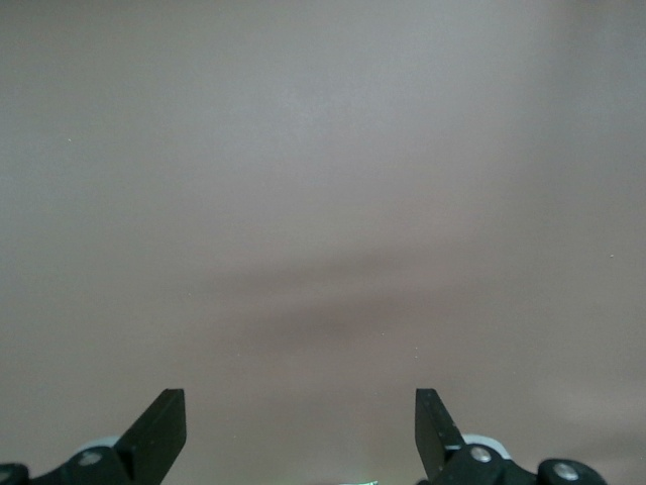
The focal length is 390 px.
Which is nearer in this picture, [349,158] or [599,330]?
[349,158]

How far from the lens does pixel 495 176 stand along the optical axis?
590 mm

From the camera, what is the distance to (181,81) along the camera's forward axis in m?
0.557

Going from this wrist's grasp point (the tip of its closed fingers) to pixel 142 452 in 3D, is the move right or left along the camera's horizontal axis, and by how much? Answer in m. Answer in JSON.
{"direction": "left", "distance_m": 0.045}

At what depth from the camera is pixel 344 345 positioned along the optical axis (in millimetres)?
637

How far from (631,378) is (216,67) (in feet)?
2.728

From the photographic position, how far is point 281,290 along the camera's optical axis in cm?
61.8

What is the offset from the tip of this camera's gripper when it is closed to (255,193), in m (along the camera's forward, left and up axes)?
(0.425, 0.095, 0.143)

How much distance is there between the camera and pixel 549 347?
0.644 meters

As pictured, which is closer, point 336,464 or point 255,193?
point 255,193

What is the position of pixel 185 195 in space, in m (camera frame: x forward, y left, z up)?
(0.588, 0.212, 0.077)

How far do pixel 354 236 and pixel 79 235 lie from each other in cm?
42.3

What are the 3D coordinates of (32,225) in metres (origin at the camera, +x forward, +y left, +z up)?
(0.592, 0.448, 0.032)

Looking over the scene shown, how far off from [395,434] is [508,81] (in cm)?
59.2

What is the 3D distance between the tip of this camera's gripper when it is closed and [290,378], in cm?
50.9

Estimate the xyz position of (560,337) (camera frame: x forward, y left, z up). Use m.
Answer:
(0.641, -0.388, -0.150)

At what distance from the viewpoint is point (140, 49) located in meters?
0.547

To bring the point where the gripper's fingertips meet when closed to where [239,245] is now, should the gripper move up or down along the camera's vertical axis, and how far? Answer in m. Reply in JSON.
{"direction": "up", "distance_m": 0.065}

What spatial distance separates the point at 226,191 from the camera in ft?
1.928

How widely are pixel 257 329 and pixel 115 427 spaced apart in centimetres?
30.4

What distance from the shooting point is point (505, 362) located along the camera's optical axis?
2.125 ft

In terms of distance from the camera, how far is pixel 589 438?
2.221 feet

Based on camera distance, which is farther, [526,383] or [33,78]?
[526,383]

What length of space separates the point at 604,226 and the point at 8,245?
0.924 meters

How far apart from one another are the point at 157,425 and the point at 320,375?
54.5cm
